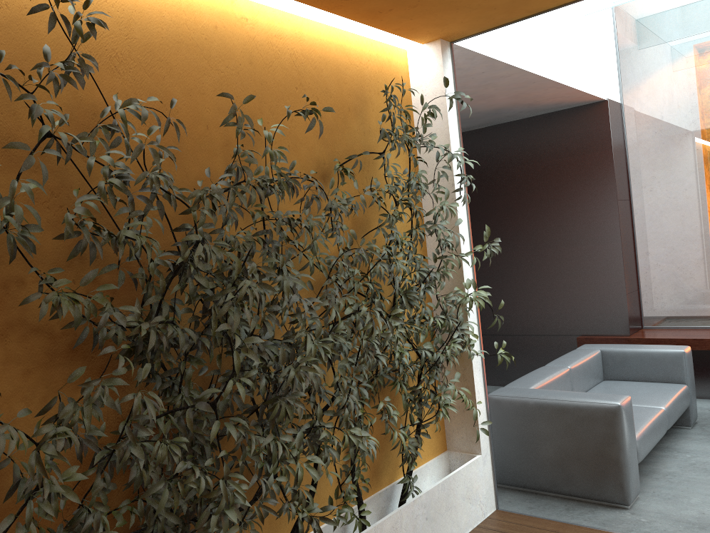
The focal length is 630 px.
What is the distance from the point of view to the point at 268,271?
2.52 meters

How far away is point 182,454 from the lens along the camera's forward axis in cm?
236

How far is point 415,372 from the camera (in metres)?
3.90

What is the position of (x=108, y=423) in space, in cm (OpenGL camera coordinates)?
(-91, -58, -234)

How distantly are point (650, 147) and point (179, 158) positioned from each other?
553 centimetres

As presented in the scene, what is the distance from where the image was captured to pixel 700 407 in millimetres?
5809

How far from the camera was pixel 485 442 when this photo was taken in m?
4.01

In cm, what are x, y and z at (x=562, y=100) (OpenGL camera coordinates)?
(204, 162, -619)

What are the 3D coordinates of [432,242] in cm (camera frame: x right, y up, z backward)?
(50, 15, -406)

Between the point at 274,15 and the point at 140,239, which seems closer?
the point at 140,239

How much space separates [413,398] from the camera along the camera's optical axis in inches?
136

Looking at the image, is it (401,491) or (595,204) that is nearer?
(401,491)

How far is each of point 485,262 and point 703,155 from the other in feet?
8.07

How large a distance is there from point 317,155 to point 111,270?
1329 mm

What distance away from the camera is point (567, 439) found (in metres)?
4.07

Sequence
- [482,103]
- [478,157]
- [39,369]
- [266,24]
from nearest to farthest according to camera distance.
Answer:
[39,369], [266,24], [482,103], [478,157]

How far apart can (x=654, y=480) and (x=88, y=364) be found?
3753 millimetres

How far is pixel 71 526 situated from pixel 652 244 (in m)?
6.31

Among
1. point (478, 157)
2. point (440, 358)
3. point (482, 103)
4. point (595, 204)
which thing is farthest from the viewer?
point (478, 157)

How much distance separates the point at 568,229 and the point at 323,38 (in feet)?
13.7

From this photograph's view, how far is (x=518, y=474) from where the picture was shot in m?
4.31

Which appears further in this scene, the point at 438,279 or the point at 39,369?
the point at 438,279

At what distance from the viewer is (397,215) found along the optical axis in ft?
11.2
